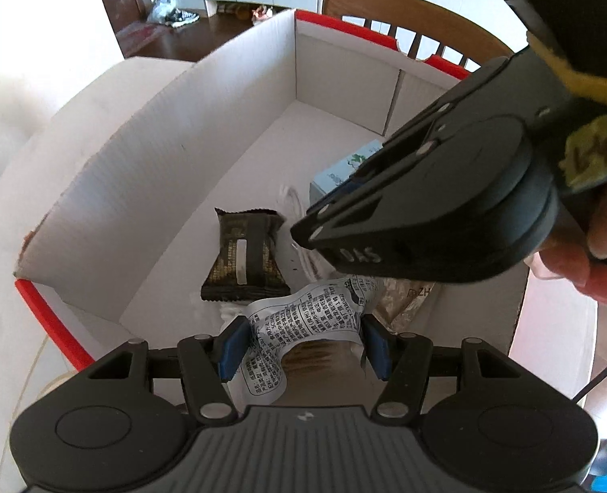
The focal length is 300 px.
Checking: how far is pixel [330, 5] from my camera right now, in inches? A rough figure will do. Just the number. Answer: 17
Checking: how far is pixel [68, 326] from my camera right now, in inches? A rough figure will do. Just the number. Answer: 4
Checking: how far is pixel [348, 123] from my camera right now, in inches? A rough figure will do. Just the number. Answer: 11
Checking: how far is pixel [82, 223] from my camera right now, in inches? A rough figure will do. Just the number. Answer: 5
